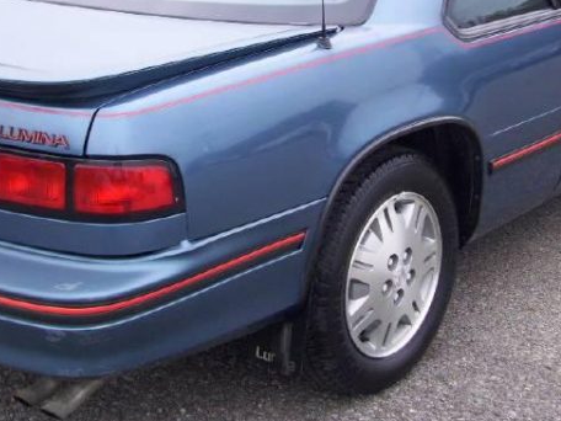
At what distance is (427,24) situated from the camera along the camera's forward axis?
10.3ft

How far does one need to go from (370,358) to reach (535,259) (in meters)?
1.27

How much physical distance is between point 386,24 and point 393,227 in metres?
0.59

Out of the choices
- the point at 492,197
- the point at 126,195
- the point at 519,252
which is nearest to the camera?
the point at 126,195

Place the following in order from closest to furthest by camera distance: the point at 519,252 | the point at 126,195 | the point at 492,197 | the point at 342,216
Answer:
the point at 126,195 → the point at 342,216 → the point at 492,197 → the point at 519,252

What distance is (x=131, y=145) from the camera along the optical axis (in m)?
2.38

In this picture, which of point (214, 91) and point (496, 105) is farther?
point (496, 105)

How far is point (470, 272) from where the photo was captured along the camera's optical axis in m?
3.99

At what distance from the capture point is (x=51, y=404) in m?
2.75

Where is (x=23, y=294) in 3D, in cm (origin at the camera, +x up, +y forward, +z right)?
(-19, 240, -59)

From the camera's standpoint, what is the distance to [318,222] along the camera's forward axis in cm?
278

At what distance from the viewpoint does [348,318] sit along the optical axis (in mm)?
2978

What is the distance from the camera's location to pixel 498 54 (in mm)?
3344

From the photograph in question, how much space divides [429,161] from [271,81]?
751 mm

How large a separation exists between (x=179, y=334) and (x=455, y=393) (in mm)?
1023

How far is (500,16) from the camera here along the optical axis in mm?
3433

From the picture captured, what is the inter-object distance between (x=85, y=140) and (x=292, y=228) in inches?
24.0

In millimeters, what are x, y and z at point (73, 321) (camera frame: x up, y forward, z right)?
(-250, 2388, -469)

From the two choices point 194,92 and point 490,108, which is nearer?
point 194,92

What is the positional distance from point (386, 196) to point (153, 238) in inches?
32.2

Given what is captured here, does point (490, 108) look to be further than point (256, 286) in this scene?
Yes

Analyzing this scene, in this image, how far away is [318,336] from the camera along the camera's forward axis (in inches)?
115

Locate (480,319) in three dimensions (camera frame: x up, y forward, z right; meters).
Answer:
(-0.37, 3.62, 0.68)
